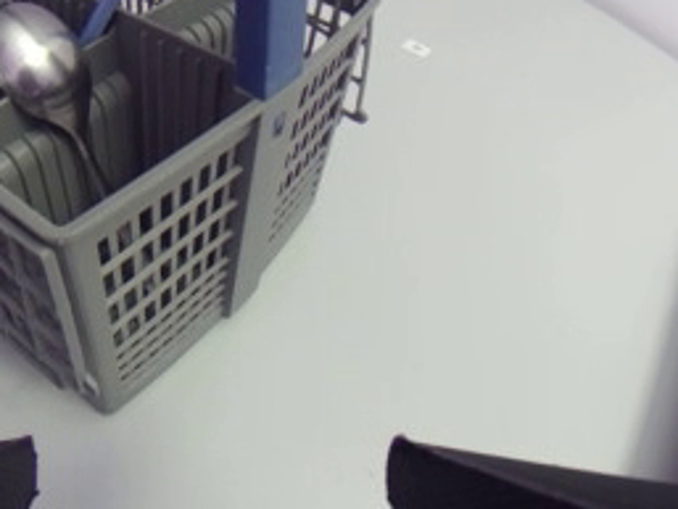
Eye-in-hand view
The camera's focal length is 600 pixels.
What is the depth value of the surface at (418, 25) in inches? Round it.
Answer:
17
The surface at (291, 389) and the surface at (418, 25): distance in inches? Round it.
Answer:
12
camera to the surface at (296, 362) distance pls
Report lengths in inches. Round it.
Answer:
9
